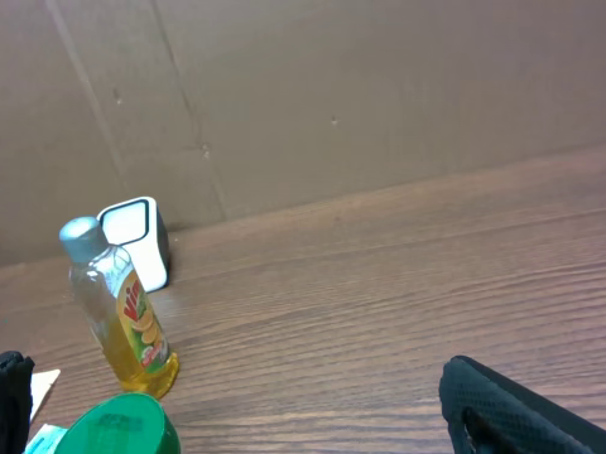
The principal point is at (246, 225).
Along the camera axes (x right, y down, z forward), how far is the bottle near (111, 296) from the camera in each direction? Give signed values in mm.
(-104, 55, 315)
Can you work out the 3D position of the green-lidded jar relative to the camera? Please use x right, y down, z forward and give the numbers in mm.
(-67, 113, 226)
